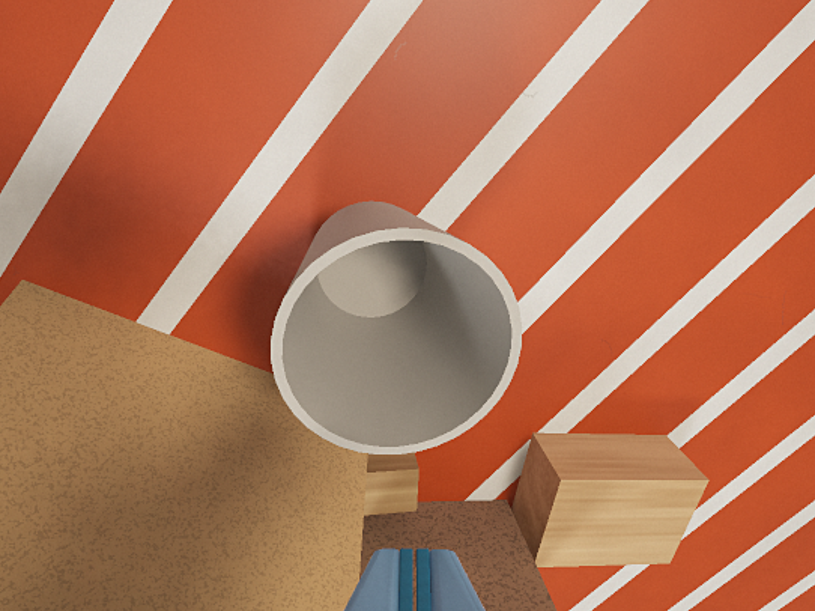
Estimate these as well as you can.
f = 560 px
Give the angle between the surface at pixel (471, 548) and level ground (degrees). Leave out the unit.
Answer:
90
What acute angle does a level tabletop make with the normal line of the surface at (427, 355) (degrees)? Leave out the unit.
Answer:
8
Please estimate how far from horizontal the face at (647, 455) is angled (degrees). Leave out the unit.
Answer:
90
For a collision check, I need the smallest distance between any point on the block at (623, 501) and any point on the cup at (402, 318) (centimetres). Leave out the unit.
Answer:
8.9
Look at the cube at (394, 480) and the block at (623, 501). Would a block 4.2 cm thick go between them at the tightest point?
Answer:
yep
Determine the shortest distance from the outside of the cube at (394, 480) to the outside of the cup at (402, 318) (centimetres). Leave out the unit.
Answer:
5.7
